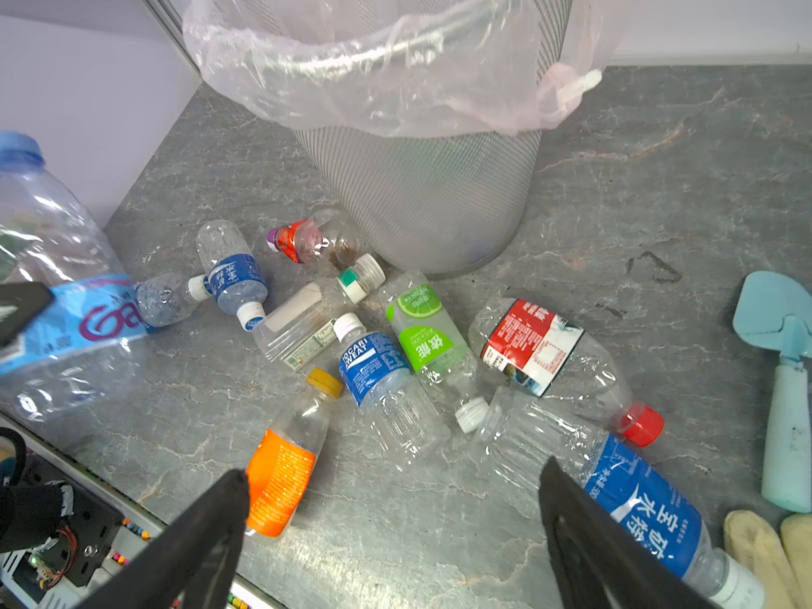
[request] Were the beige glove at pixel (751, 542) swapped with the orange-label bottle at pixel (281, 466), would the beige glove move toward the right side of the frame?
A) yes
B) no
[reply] B
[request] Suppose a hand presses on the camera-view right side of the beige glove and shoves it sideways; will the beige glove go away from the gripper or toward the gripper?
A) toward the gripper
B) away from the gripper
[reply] A
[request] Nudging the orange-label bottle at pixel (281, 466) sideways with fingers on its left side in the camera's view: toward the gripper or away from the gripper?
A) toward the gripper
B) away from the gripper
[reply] A
